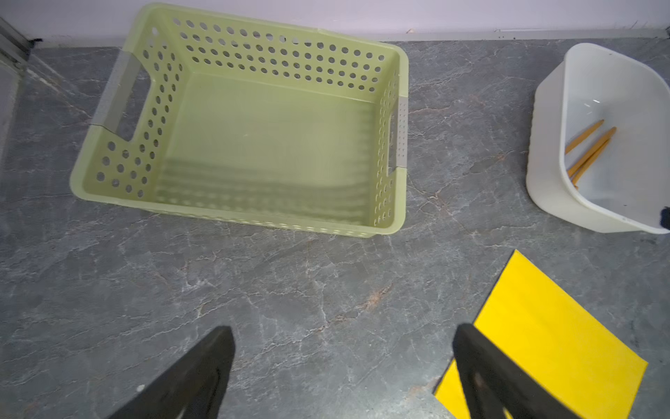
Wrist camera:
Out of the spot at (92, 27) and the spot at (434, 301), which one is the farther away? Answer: the spot at (92, 27)
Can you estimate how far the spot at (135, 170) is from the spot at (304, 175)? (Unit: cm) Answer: about 18.3 centimeters
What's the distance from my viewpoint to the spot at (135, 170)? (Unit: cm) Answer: about 25.5 centimeters
